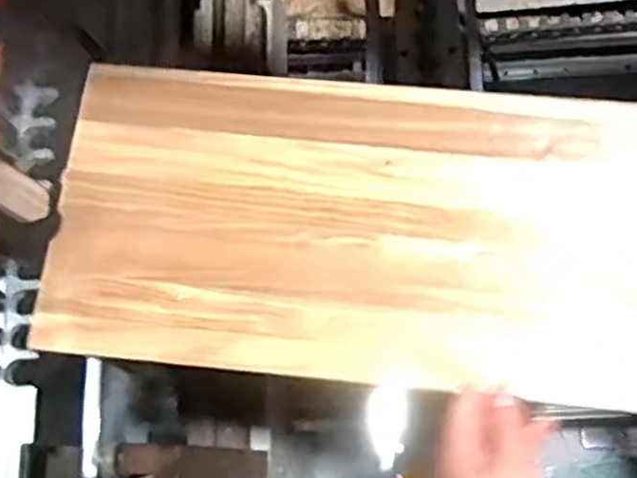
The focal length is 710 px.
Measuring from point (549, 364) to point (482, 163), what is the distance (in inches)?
7.36

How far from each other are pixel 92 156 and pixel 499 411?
44.4 cm

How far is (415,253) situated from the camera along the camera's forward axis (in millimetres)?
616

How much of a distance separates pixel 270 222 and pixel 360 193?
8.4cm

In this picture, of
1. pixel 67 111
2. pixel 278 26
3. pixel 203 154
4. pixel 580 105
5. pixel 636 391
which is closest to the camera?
pixel 636 391

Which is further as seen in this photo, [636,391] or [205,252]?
[205,252]

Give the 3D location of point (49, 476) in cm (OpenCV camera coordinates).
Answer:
(-25.5, 23.1, 72.0)

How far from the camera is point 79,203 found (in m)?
0.690

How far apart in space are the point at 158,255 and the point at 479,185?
0.289 meters

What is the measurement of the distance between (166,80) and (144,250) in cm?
16.3

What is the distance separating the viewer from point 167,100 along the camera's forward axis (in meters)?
0.705

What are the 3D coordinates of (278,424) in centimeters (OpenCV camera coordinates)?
(-6.7, 32.4, 124.6)

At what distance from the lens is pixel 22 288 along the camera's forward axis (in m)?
0.696

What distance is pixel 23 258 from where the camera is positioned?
0.717m

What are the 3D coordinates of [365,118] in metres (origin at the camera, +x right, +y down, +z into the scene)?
(0.045, -0.108, 0.665)

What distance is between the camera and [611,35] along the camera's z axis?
1.573 metres

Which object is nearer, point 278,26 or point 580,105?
point 580,105

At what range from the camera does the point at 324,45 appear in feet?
5.303

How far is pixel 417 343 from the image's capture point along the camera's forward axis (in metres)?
0.593

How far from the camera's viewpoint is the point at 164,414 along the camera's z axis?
128.2cm

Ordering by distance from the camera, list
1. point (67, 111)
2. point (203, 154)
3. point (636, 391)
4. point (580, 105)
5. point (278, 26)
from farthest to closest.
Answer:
point (278, 26)
point (67, 111)
point (203, 154)
point (580, 105)
point (636, 391)

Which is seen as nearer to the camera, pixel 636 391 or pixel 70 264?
pixel 636 391

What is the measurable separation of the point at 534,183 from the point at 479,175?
0.049m
